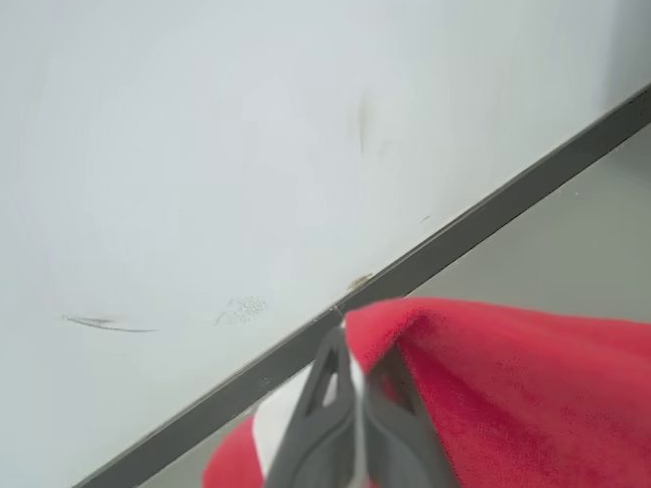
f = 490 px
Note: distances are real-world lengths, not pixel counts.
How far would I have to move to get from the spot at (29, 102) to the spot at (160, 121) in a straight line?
~2.8 in.

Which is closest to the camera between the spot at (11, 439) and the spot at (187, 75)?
The spot at (187, 75).

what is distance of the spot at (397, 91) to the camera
~14.6 in.

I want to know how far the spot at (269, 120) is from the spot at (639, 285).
~13.0 in.

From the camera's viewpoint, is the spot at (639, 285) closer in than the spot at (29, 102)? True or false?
False.

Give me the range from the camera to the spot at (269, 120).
~13.7 in.

